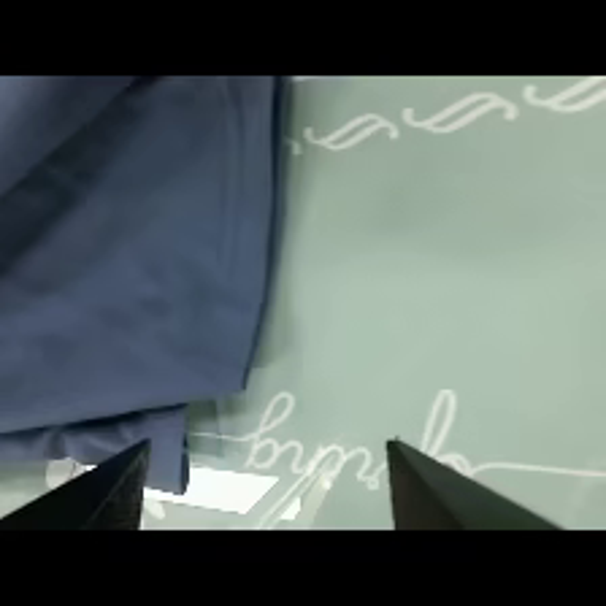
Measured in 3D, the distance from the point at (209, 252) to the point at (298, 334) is 5.1 centimetres.
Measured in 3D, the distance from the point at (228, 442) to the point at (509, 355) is 13.4 centimetres.
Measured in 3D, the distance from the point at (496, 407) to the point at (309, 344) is 7.4 centimetres.
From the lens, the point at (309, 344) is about 25.1 centimetres away.
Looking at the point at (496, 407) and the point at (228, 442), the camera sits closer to the point at (496, 407).
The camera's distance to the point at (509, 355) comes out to 21.3 centimetres.
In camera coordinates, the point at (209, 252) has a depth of 26.0 centimetres.
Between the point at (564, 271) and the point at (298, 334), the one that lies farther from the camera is the point at (298, 334).
